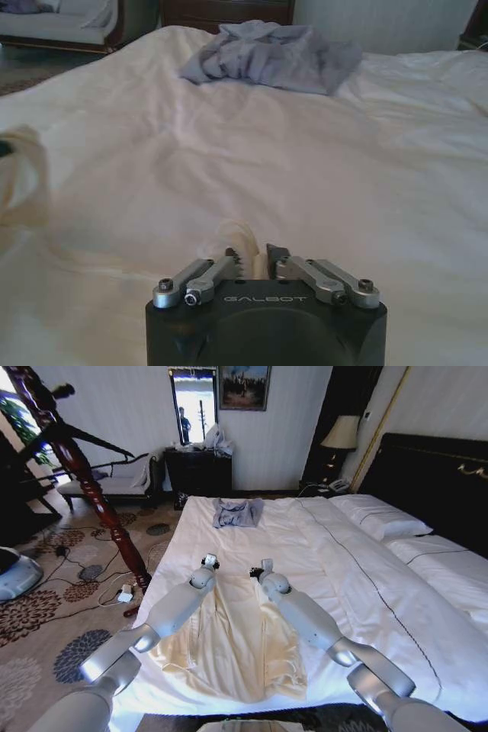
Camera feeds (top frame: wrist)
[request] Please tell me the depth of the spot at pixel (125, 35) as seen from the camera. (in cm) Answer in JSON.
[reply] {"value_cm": 253.5}
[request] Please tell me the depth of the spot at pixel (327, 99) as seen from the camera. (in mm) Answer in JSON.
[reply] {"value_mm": 721}
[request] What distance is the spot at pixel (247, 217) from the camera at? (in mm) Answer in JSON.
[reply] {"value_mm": 369}
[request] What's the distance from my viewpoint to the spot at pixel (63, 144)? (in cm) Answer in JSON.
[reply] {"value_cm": 45.7}
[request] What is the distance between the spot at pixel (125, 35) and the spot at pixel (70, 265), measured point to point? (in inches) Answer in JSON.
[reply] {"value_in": 108.6}
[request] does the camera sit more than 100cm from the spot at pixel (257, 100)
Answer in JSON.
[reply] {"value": false}
